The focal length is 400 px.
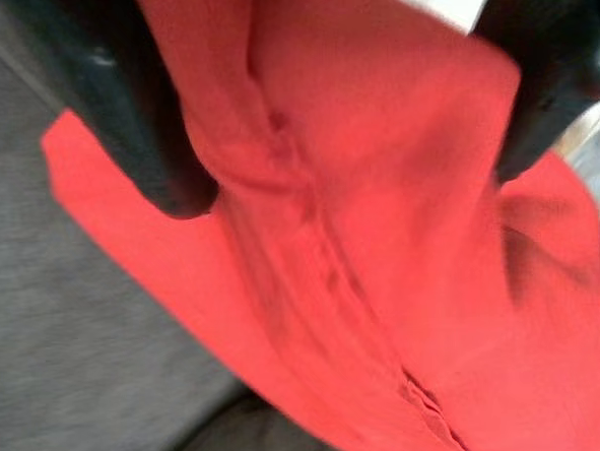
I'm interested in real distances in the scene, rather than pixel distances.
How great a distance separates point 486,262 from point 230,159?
6.0 centimetres

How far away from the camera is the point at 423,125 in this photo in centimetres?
6.6

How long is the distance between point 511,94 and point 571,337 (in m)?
0.076

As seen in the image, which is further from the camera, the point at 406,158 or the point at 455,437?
the point at 455,437

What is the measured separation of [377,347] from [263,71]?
59 millimetres

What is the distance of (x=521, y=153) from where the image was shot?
68 mm

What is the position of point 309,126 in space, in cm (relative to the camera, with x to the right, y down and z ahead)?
(0.1, -1.6, 6.4)

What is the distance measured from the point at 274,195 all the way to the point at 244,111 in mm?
15

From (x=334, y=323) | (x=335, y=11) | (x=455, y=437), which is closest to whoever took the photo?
(x=335, y=11)

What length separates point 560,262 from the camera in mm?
104

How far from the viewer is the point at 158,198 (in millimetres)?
72

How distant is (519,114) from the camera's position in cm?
6.4

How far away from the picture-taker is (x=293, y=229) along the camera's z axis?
7.3cm

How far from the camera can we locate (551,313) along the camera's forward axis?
0.333 ft

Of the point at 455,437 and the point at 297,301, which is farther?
the point at 455,437

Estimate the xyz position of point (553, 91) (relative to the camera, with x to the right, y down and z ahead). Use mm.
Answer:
(39, -21, 60)

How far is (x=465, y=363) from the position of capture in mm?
92

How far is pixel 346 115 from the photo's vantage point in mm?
63

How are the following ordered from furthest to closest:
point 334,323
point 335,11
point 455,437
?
point 455,437 → point 334,323 → point 335,11

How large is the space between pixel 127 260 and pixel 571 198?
136 mm

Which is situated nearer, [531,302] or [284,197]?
[284,197]

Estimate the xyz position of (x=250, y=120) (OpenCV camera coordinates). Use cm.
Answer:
(-0.8, -1.7, 6.3)

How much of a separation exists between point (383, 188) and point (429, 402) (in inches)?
2.35
